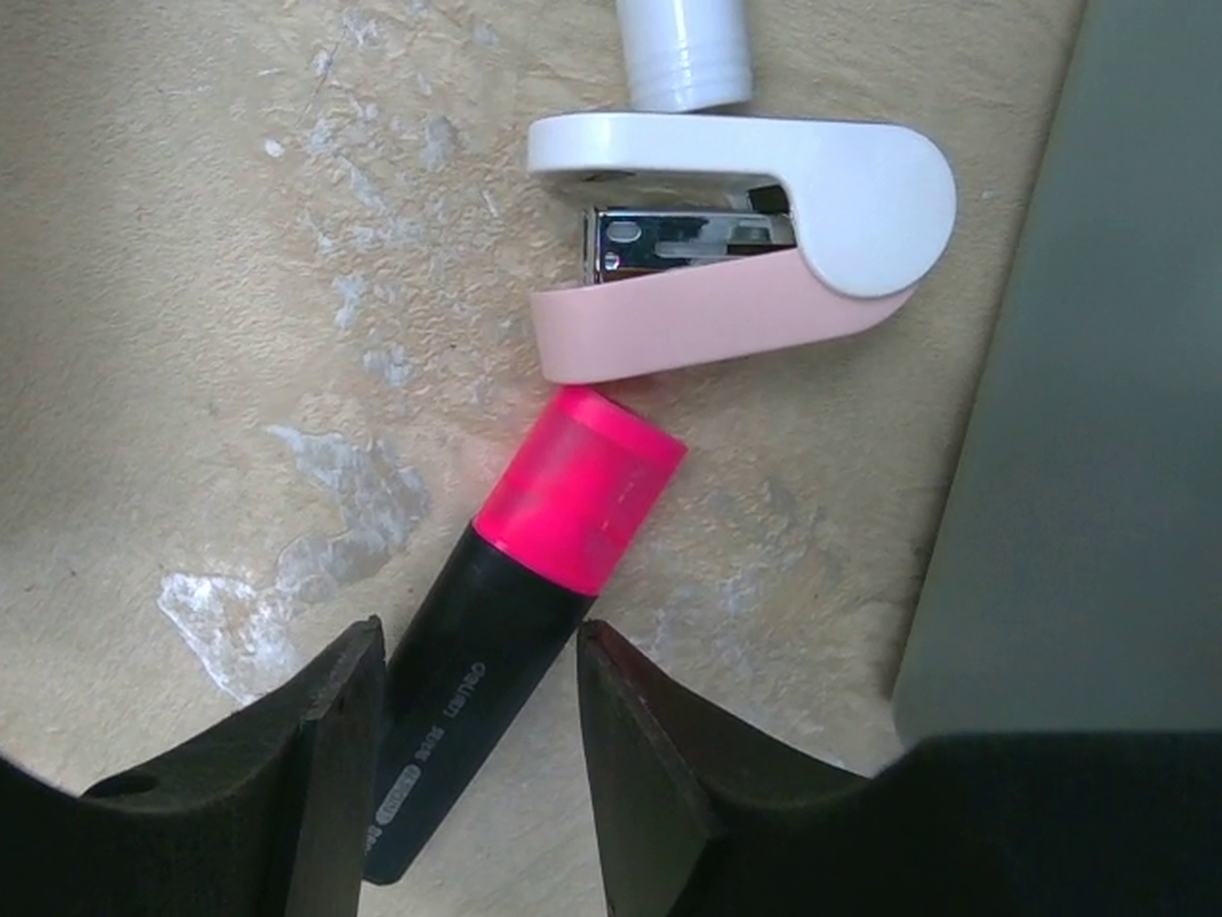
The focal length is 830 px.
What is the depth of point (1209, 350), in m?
0.107
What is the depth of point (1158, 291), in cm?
11.8
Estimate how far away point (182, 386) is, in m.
0.150
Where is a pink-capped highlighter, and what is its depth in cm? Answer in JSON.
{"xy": [581, 486], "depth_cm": 14.3}
